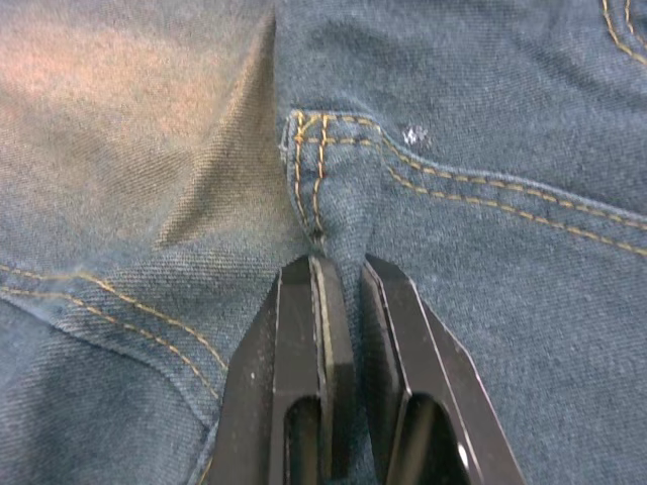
Relative to the camera, the surface at column 580, row 381 sits at a depth of 8.5 cm.
In this image, the depth of the surface at column 135, row 271 is roughly 9.1 cm.
The camera is separated from the surface at column 325, row 351 by 6.4 cm.
The real-world distance between the surface at column 325, row 351 and the surface at column 270, row 211 is approximately 4.9 cm.
The distance from the surface at column 175, row 139 to the surface at column 639, row 364 is 12.9 cm.
A straight line from the surface at column 372, row 439 to the surface at column 135, row 271 would be 6.3 cm long.
